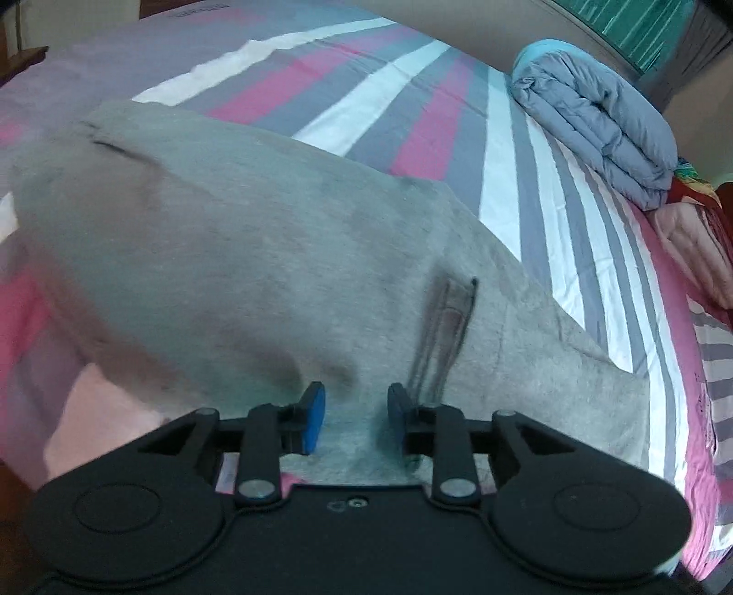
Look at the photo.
[INFO] estimated depth of the pocket slit at (446, 330): 9 inches
[INFO] the bed at (412, 105) depth value: 17 inches
[INFO] lens-to-folded blue-grey duvet at (595, 119) distance: 24 inches
[INFO] distance camera to the spot at (348, 245): 9 inches
[INFO] straight-line distance the spot at (488, 558) to the folded blue-grey duvet at (595, 119): 38 inches
[INFO] sensor-to-spot at (199, 246) distance: 7 inches
[INFO] the bed at (412, 105) to the pocket slit at (446, 330) dist: 15 inches
